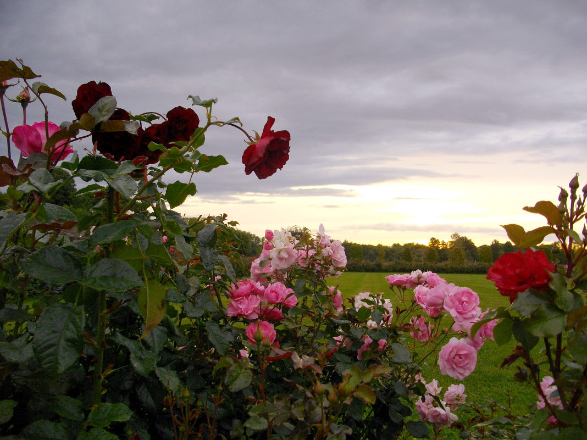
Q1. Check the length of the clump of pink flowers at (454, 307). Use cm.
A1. About 17.9 cm

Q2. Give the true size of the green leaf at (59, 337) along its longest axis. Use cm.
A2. About 7.7 cm

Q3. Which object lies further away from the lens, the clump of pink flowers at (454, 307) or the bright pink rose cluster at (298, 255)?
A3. The bright pink rose cluster

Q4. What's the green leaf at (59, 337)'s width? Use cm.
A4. About 5.3 cm

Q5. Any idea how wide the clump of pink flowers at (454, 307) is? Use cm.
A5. About 12.2 cm

